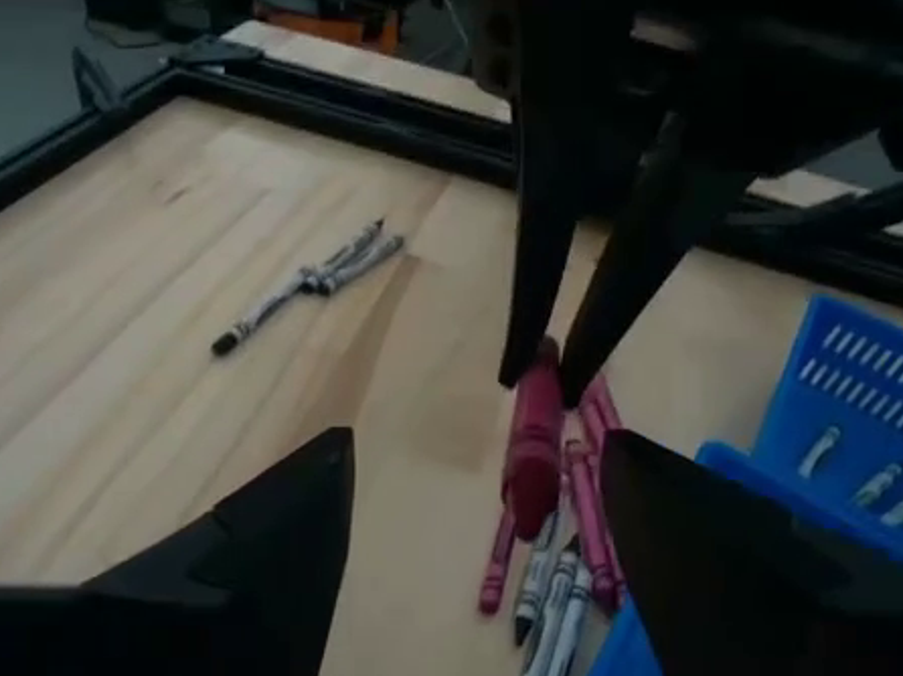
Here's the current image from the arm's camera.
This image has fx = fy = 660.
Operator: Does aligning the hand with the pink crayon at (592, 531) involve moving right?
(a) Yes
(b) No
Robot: a
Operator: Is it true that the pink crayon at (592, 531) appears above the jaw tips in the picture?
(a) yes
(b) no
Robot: b
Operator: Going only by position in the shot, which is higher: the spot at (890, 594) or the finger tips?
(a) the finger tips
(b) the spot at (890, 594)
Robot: a
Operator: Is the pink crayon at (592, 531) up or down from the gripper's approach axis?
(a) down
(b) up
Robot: a
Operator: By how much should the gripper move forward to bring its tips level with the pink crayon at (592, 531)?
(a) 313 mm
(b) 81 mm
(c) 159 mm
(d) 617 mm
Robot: c
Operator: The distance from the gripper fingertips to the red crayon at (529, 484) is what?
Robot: 10 mm
